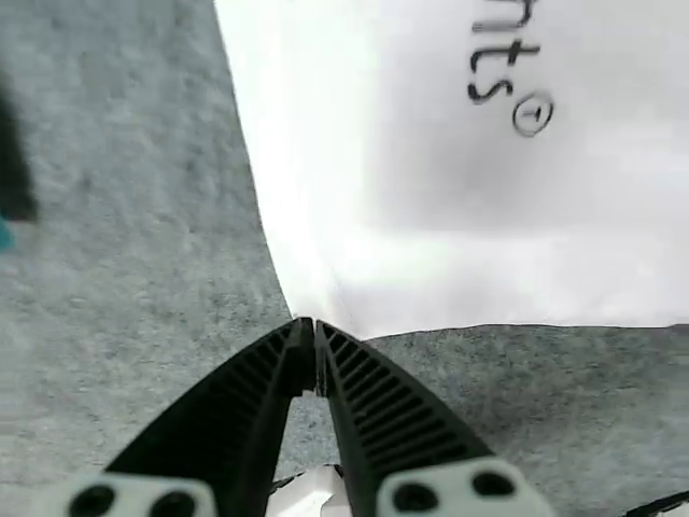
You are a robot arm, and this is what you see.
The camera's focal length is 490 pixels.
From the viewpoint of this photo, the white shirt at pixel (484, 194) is 0.165 m away.
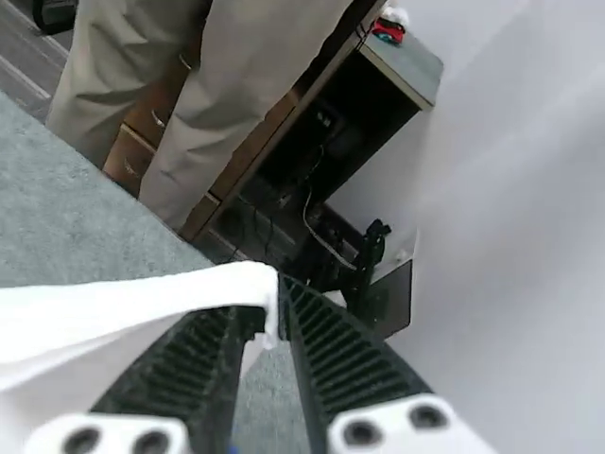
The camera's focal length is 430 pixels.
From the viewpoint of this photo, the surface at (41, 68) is 1.233 m away.
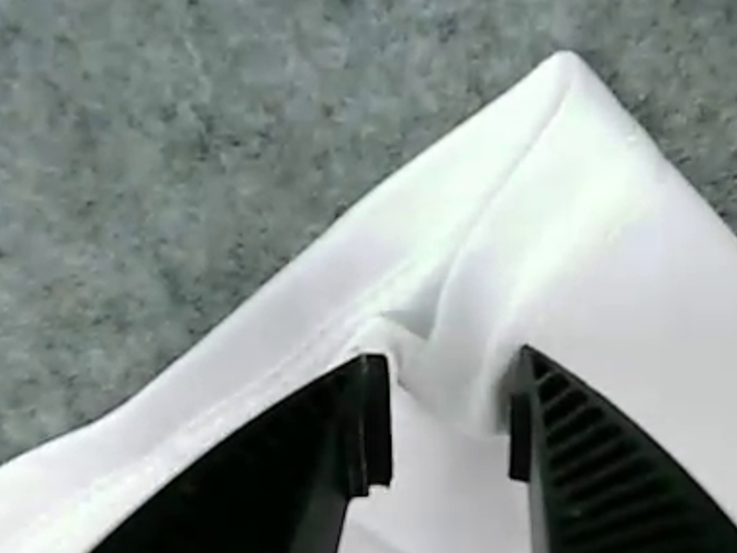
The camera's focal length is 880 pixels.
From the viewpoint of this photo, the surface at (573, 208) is 0.125 m away.
